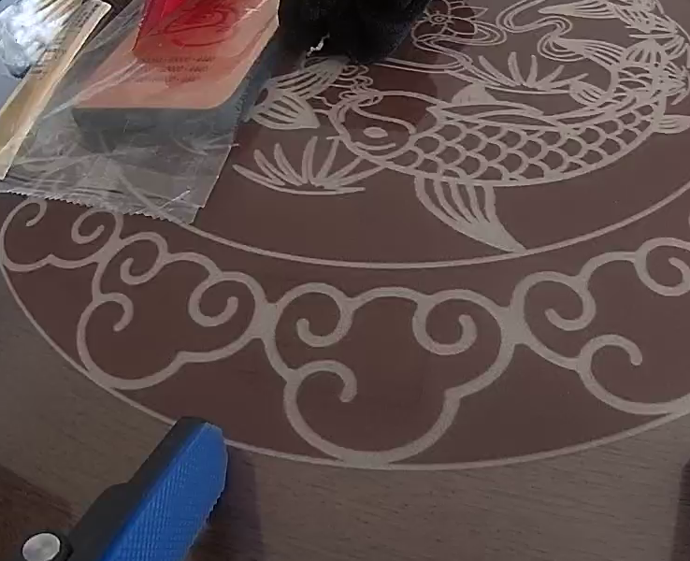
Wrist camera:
### Answer this for the image: the point at (x=223, y=425) closer to the camera than the point at (x=122, y=125)? Yes or no?
Yes

### Answer this for the image: the point at (x=349, y=4) closer to the camera than the point at (x=620, y=553)? Yes or no?
No

### Answer this for the image: the point at (x=14, y=32) closer to the camera than the point at (x=225, y=242)? Yes or no?
No

### Could you estimate how far the point at (x=301, y=83) is from the camera? Answer in a sentence.
Measured from the camera, the point at (x=301, y=83) is 191 mm away.

### How far apart are the point at (x=225, y=242) and the point at (x=223, y=425) in real space, point to point? Answer in a sentence.
The direct distance between the point at (x=225, y=242) and the point at (x=223, y=425) works out to 52 mm.

### Give an estimate of the distance between the point at (x=349, y=4) and the point at (x=122, y=125). Answer in a sentence.
The real-world distance between the point at (x=349, y=4) and the point at (x=122, y=125) is approximately 87 mm.

### How far from the point at (x=620, y=553) is the point at (x=301, y=83)? Answer in a sentence.
A string stretched from the point at (x=301, y=83) to the point at (x=620, y=553) would measure 170 mm.

